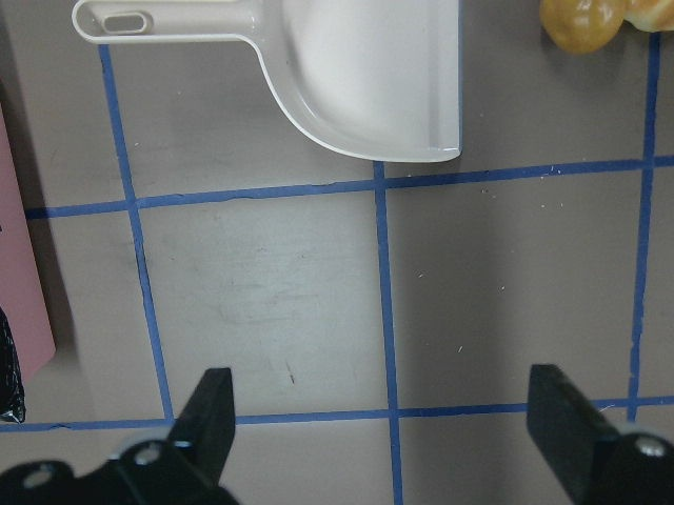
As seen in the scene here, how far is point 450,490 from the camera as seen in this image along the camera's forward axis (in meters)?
0.524

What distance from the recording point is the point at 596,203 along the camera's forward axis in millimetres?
448

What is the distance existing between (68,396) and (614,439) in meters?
0.559

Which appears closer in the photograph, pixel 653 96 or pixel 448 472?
pixel 653 96

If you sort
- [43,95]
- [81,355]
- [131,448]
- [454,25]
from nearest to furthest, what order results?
[131,448] → [454,25] → [43,95] → [81,355]

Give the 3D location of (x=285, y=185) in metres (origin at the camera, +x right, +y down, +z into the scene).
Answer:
(-0.056, -0.061, 0.460)

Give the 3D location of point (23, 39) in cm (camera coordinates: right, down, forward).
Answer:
(-29.1, -19.1, 44.2)

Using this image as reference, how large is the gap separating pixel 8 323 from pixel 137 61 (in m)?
0.257

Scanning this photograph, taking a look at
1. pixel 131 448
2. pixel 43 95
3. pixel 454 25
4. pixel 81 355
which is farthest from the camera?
pixel 81 355

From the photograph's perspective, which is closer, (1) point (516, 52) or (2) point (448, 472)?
(1) point (516, 52)

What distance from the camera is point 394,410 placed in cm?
50.6

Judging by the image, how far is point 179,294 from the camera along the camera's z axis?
490 mm

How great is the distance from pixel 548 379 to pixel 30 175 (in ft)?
1.654

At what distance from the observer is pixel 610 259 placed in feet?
1.505

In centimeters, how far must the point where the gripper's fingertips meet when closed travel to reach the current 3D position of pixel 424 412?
37.5

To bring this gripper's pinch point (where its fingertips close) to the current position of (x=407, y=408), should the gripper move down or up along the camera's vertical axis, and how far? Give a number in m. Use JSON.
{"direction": "down", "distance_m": 0.123}

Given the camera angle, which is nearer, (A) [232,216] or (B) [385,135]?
(B) [385,135]

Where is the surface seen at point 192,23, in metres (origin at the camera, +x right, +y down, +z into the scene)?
(-0.114, -0.168, 0.364)

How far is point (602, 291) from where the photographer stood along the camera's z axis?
466 mm

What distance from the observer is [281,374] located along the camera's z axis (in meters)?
0.504

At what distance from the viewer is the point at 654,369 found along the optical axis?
481 millimetres

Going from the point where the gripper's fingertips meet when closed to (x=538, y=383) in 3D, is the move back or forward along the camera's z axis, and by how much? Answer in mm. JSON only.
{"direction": "back", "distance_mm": 25}

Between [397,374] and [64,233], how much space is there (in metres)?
0.357

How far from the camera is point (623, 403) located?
0.491m

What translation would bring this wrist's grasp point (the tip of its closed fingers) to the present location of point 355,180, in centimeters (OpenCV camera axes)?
(-0.2, -10.4, 29.6)

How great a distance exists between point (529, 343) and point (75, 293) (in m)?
0.455

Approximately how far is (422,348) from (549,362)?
0.125 metres
